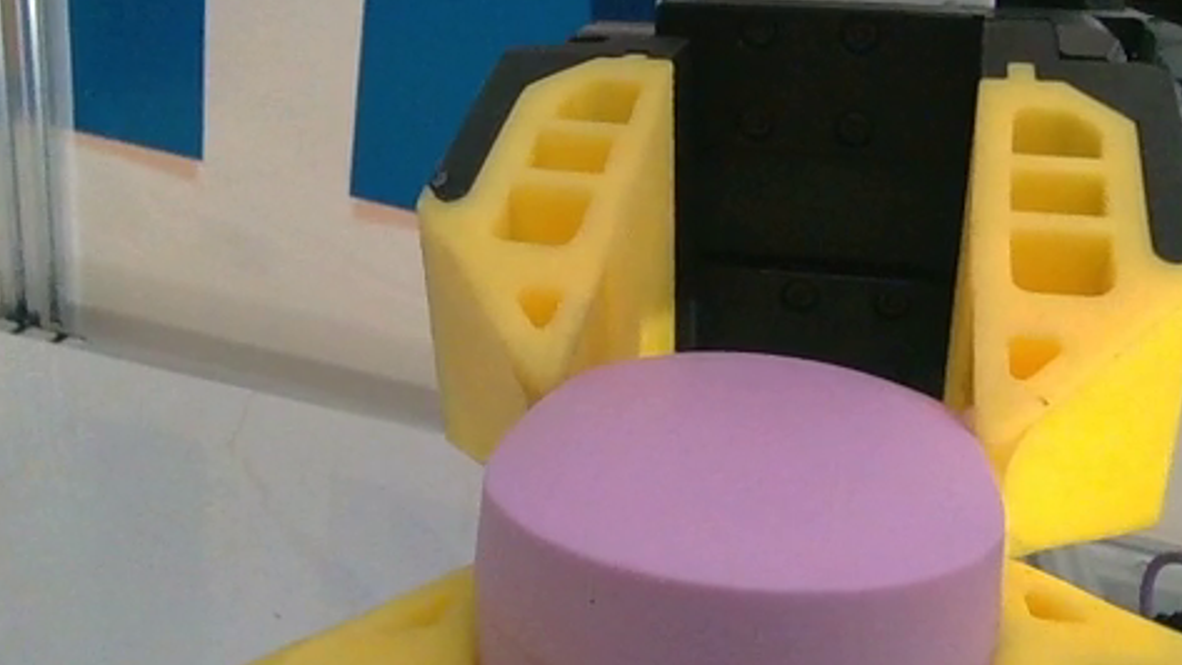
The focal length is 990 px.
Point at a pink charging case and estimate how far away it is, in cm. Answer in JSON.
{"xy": [738, 561], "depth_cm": 6.2}
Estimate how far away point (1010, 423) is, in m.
0.087
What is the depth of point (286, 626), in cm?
50.9
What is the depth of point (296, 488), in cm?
60.5
